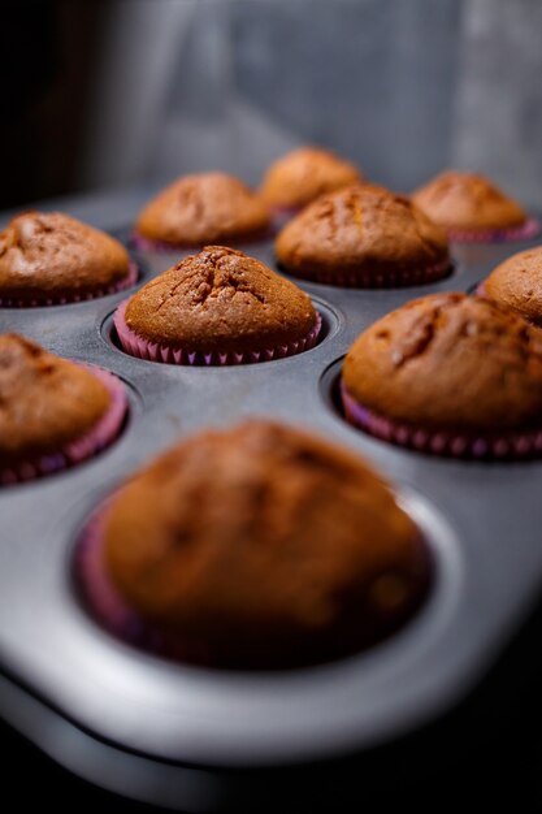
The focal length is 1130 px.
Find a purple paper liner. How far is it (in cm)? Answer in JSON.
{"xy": [212, 356], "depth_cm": 34.2}
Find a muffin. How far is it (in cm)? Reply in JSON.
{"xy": [252, 553], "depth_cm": 23.5}
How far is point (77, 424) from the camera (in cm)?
29.3
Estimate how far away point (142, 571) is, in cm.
23.9
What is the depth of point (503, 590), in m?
0.243
